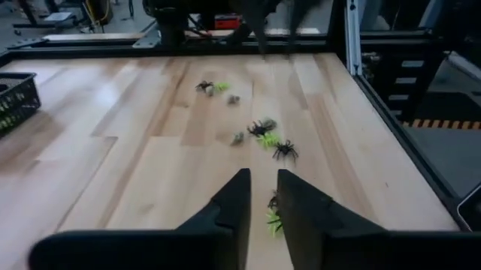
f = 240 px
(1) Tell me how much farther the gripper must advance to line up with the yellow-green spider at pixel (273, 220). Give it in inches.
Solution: 3.3in from the fingertips.
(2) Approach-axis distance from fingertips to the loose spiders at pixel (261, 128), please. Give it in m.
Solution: Approximately 0.214m.
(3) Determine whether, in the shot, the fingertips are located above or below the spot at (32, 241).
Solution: In the shot, the fingertips are above the spot at (32, 241).
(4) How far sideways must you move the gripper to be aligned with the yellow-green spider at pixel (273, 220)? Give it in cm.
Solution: My estimate is 1.8cm to the right.
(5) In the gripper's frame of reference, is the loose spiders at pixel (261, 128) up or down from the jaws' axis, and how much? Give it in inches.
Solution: It's 1.8in down in the gripper's frame.
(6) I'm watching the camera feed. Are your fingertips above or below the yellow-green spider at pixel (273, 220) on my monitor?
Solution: In the picture, the fingertips are above the yellow-green spider at pixel (273, 220).
